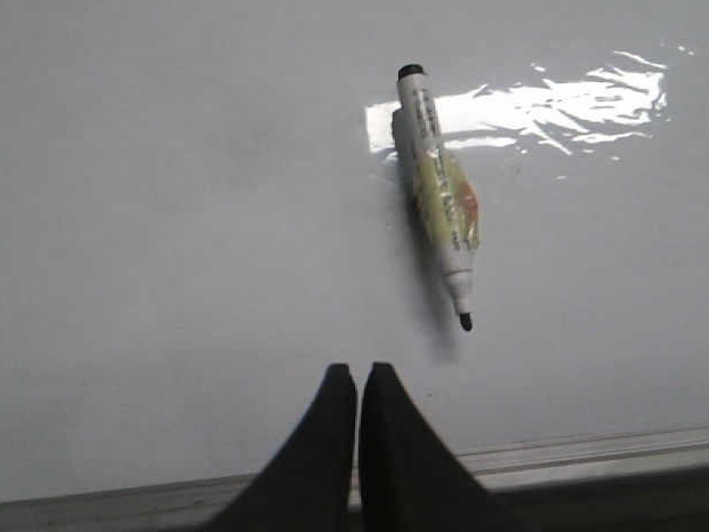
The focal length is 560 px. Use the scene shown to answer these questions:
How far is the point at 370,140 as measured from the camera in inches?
11.14

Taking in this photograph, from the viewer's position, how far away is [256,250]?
26.8 cm

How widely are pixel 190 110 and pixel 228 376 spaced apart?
0.13 metres

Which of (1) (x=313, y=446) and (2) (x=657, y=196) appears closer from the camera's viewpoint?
(1) (x=313, y=446)

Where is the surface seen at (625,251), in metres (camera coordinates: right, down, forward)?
(0.130, -0.007, 0.272)

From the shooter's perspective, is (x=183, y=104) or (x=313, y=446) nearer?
(x=313, y=446)

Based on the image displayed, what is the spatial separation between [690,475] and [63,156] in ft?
1.05

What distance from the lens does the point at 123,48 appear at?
0.956 ft

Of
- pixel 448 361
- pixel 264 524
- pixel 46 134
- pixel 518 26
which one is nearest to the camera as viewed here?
pixel 264 524

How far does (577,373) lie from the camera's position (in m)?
0.26

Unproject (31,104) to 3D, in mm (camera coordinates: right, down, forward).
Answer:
(-161, -81, 282)

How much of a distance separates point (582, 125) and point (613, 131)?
0.02 m

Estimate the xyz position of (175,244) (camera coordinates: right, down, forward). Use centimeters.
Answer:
(-8.5, -1.0, 26.7)

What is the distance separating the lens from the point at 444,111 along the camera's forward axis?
0.29 metres

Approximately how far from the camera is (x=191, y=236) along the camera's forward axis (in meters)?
0.27

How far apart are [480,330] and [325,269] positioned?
0.253 feet

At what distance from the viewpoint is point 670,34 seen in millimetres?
300

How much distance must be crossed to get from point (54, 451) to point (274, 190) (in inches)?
5.83

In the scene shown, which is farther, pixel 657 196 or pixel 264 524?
pixel 657 196

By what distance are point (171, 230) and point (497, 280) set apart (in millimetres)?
156

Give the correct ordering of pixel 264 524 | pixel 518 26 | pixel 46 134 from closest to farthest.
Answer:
1. pixel 264 524
2. pixel 46 134
3. pixel 518 26

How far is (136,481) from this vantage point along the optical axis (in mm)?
243

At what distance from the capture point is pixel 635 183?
0.919 feet
